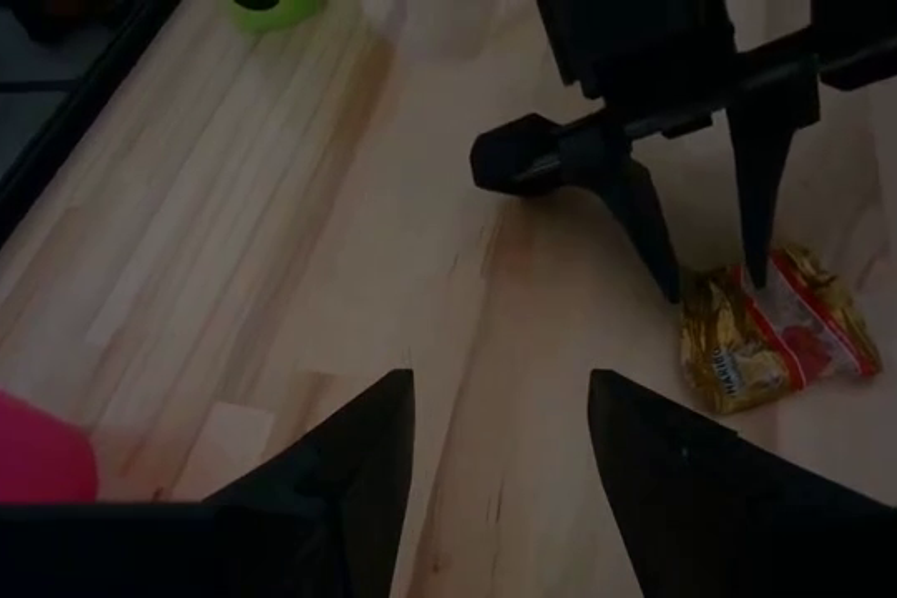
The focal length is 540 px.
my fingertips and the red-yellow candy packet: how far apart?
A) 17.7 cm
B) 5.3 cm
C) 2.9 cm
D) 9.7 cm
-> A) 17.7 cm
